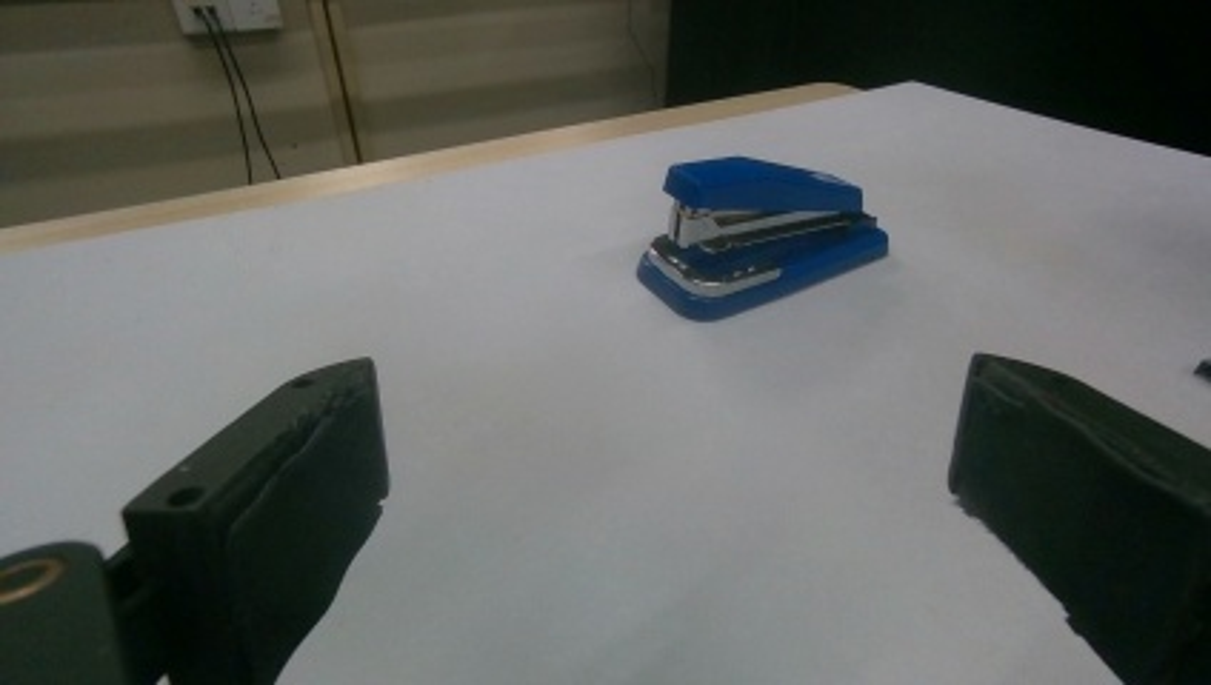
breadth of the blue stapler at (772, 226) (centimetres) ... 7
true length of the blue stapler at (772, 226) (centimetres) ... 11
